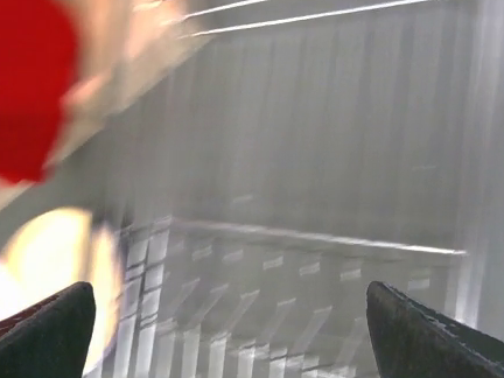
The left/right displacement of the dish rack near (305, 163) relative to the tool tip is 6.2 centimetres to the right.
Ignoring sideways offset, the dish rack is ahead of the fingertips along the gripper's pointing direction by 23.1 centimetres.
